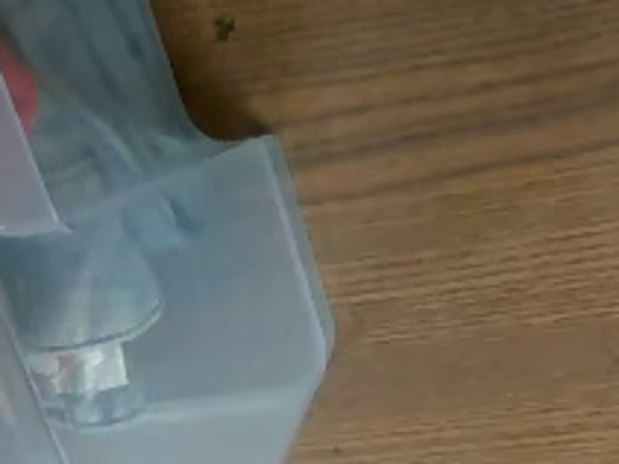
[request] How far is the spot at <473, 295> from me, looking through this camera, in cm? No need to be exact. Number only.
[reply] 24
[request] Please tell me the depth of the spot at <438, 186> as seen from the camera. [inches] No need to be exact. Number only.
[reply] 9
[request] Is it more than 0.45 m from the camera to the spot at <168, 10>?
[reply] No
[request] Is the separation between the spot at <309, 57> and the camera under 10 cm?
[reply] No
